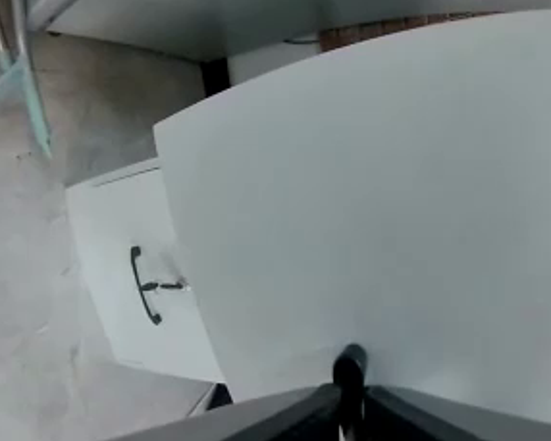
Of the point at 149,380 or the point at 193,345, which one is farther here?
the point at 149,380

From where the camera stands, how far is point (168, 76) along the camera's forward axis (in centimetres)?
70.9

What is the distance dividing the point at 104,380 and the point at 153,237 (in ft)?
1.033

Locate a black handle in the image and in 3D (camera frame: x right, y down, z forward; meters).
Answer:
(141, 289), at (-0.175, 0.086, 0.371)

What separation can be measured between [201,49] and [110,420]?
82.8 centimetres

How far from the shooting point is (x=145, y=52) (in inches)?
24.79

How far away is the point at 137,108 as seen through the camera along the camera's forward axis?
62.4cm

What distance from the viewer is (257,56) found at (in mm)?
780

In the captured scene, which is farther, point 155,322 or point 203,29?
point 203,29

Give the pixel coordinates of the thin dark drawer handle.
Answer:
[347,364]

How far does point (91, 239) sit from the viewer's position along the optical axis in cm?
45.3

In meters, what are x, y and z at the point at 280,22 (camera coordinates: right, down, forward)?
(-0.008, -0.447, 0.602)

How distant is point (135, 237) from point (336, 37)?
705mm

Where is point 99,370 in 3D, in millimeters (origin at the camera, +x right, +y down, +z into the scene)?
(-327, 257, 470)

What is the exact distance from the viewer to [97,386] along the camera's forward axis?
0.457m

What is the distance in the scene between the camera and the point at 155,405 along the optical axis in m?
0.559

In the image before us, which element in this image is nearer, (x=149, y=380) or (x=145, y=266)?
(x=145, y=266)

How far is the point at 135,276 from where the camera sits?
38.8cm

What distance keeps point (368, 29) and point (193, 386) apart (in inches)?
40.51
